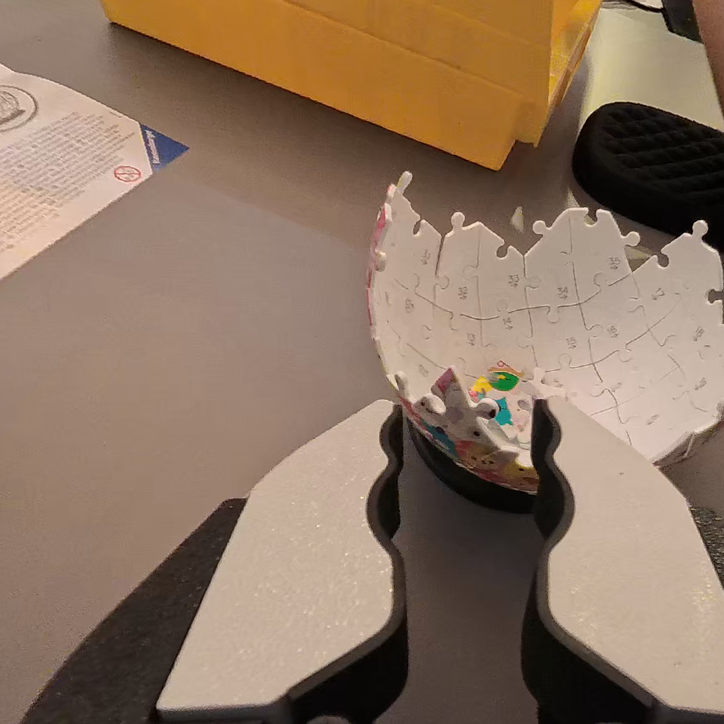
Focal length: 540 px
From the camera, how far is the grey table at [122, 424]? Depth: 22.3 centimetres.
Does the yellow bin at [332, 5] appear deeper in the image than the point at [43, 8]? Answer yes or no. No.
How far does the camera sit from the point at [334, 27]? Depth: 33.9 centimetres.
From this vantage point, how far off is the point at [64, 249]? 28.0 centimetres, roughly.
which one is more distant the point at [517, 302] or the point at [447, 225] The point at [447, 225] is the more distant one.
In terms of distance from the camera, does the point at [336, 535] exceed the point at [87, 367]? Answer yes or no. No.
